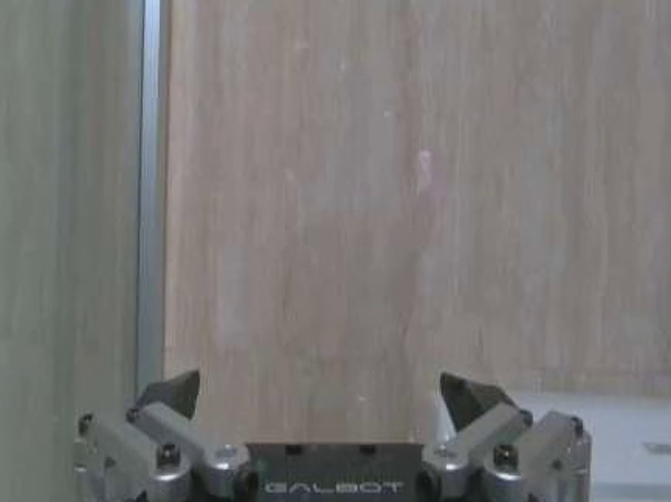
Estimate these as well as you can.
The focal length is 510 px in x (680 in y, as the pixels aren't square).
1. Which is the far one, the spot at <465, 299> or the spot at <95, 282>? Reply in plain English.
It's the spot at <465, 299>.
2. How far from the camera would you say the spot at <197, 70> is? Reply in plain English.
It's roughly 28.9 inches from the lens.
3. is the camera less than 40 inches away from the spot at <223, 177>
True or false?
true
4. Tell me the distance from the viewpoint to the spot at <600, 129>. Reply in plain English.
It's roughly 29.9 inches from the lens.
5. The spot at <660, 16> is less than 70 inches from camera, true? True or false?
true
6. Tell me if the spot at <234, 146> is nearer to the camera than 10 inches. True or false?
false
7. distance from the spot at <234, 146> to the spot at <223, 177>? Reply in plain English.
It's about 1.5 inches.
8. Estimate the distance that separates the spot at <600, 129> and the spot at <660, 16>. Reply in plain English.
Roughly 6.0 inches in a straight line.
